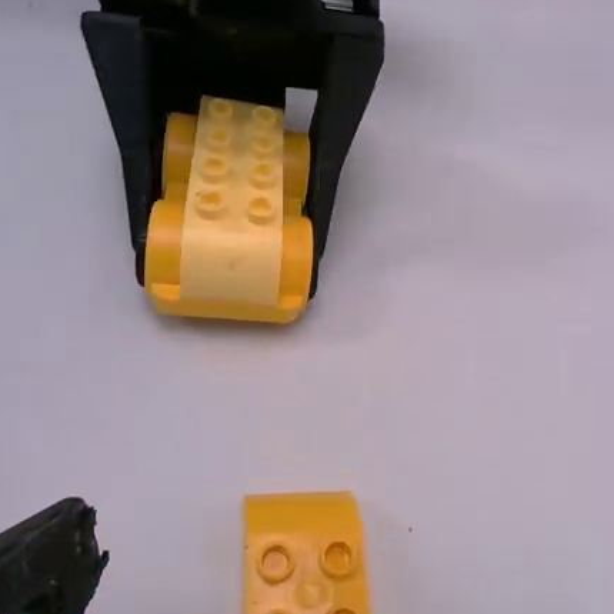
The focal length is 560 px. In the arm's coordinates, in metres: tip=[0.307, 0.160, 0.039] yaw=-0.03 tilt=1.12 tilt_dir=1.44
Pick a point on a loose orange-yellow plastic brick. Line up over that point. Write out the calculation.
Loose orange-yellow plastic brick: at (307, 573)
Spot straight below the gripper: (322, 599)
Error right in the image ~ -0.004 m
Error up in the image ~ 0.007 m
Image right, in the arm's axes = (cos(yaw), sin(yaw)) = (cos(-0.03), sin(-0.03)) = (1.000, -0.030)
Image up, in the arm's axes = (-sin(yaw), cos(yaw)) = (0.030, 1.000)
Move = error right * image right + error up * image up = -0.004 * (1.000, -0.030) + 0.007 * (0.030, 1.000) = (-0.004, 0.007) m
Goal = tip + move = (0.307, 0.160) + (-0.004, 0.007) = (0.303, 0.167) m
Distance to move = sqrt((-0.004)**2 + 0.007**2) = 0.008 m
Lined up to begin with (within 0.02 m)? 0.008 < 0.02, so yes
